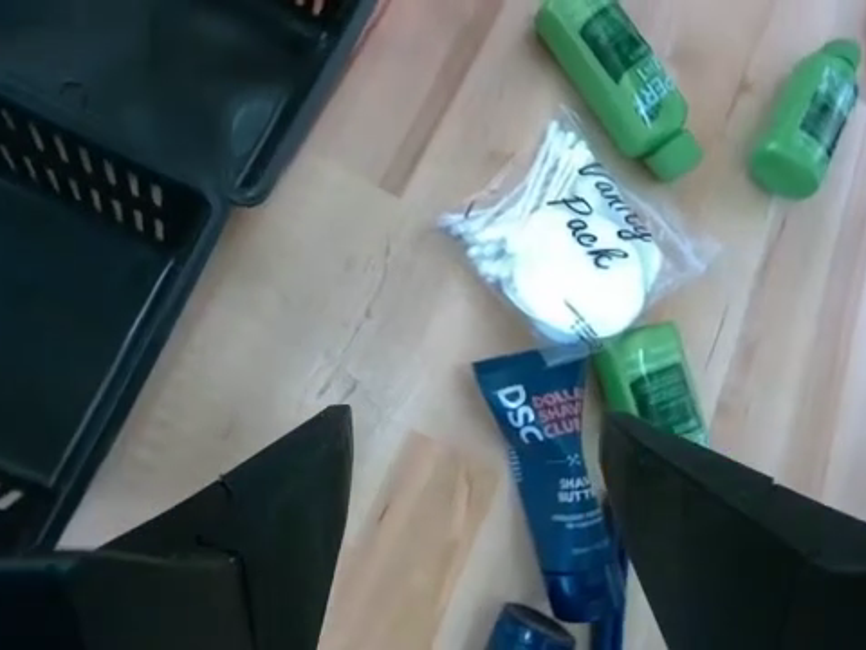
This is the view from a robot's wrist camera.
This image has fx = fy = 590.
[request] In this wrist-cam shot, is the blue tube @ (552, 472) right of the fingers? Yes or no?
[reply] yes
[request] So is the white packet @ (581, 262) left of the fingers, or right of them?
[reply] right
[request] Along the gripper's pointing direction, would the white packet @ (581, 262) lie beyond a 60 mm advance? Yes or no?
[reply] yes
